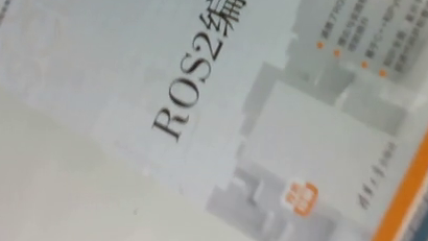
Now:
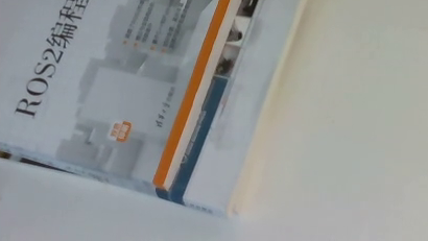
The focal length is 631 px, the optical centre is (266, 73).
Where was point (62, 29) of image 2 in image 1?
[223, 3]
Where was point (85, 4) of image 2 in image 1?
out of view
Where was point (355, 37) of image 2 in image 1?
out of view
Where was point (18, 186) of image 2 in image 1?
[156, 210]
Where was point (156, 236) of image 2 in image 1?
out of view
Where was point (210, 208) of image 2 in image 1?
out of view
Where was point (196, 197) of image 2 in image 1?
out of view
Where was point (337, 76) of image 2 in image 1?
out of view
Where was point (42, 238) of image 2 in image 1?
out of view
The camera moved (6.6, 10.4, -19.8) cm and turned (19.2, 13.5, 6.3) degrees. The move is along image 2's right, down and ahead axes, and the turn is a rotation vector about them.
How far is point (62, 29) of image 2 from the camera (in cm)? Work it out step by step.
Same point in image 1: (223, 3)
Lens distortion: small
Corrected for the turn = (223, 3) rotated by (-19.2, -13.5, -6.3) degrees = (69, 234)
Shift in y = 234 - 29 = 205 px
Pixels from centre = 234 - 73 = 161 px
Depth = (focal length × move down - pixels from centre × move ahead) / shift = (631 × 10.4 - 161 × (-19.8)) / 205 = (6562.4 - (-3187.8)) / 205 = 9750.2 / 205 = 47.6 cm
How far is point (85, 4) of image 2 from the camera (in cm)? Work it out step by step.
Same point in image 1: out of view, so can't triangulate
Depth ≈ 48.7 cm
